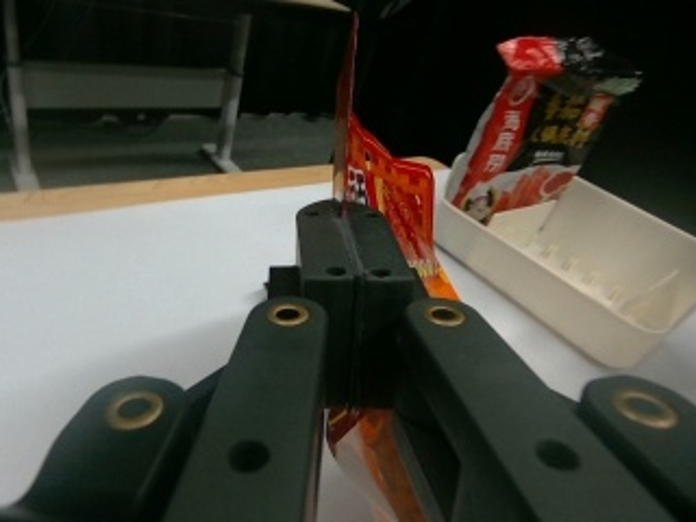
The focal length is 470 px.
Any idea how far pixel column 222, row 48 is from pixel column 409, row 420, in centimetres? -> 240.2
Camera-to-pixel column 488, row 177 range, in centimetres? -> 45.8
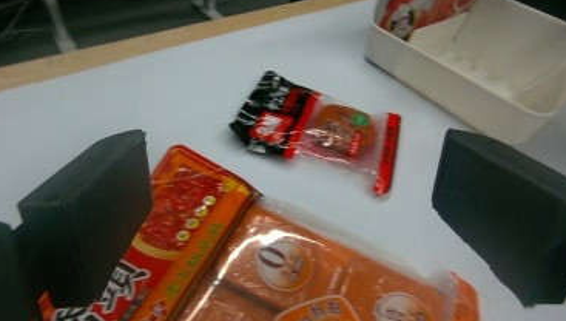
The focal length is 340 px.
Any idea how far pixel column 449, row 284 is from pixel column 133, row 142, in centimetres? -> 23.8
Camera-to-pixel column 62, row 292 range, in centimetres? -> 5.9
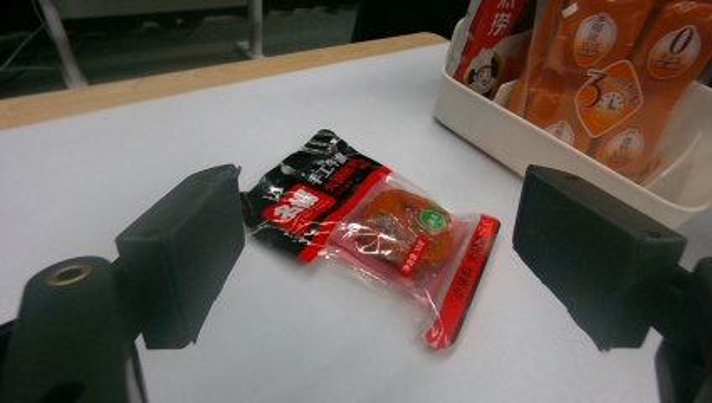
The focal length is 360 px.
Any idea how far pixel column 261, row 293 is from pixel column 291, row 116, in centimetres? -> 17.8
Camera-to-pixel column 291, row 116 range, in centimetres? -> 32.5
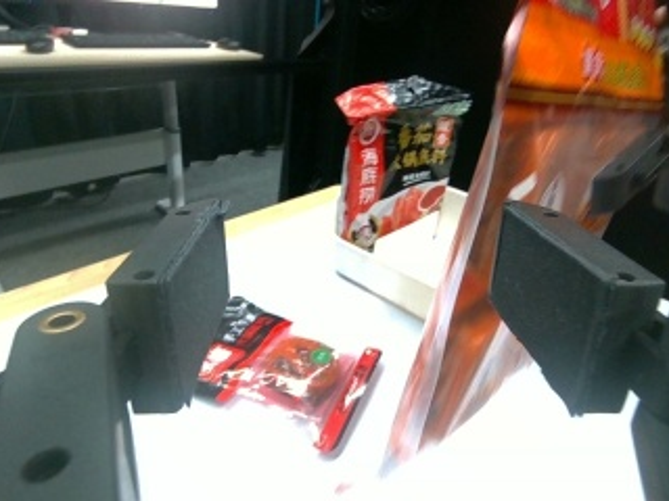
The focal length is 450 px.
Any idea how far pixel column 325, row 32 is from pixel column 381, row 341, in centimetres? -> 129.2
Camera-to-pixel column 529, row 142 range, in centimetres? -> 14.4
